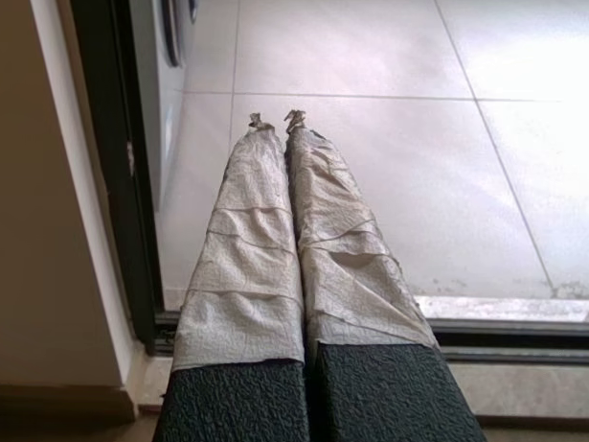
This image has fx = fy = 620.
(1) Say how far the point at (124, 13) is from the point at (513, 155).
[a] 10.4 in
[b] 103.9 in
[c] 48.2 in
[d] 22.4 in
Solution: [c] 48.2 in
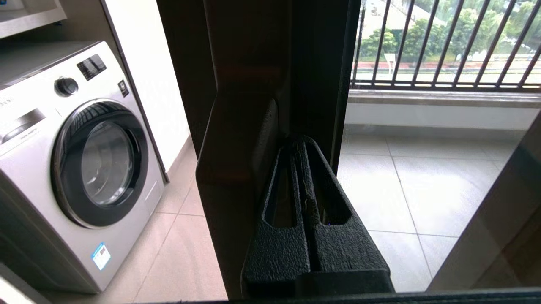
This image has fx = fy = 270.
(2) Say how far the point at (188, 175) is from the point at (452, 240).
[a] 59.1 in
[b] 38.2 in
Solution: [a] 59.1 in
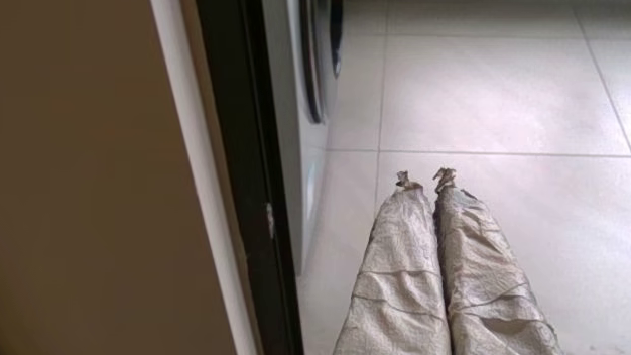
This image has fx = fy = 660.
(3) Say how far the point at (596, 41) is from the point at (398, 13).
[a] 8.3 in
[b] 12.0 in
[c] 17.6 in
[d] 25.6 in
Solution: [d] 25.6 in
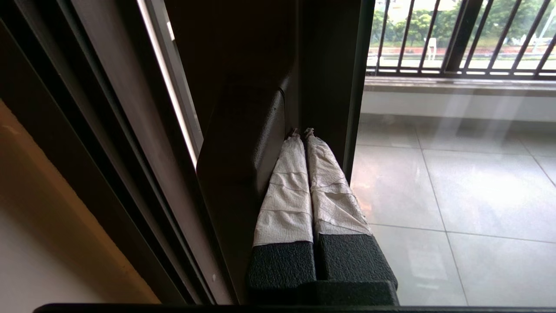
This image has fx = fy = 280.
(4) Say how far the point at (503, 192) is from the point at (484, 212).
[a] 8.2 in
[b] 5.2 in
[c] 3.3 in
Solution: [a] 8.2 in
